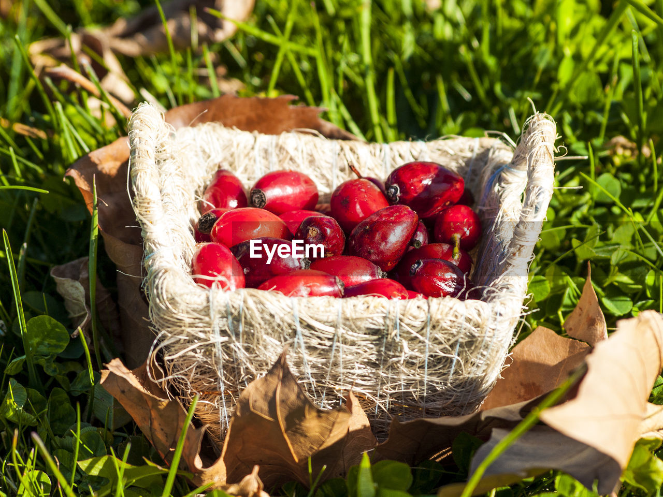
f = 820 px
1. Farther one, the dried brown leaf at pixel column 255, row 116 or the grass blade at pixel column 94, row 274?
the dried brown leaf
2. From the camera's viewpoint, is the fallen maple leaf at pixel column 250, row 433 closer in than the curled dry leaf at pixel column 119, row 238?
yes
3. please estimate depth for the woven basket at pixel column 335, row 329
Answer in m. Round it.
~0.21 metres
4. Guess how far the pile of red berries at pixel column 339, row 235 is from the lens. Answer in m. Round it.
~0.25 metres
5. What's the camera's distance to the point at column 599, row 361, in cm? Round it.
~19 centimetres
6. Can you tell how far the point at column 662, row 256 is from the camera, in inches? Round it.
~11 inches
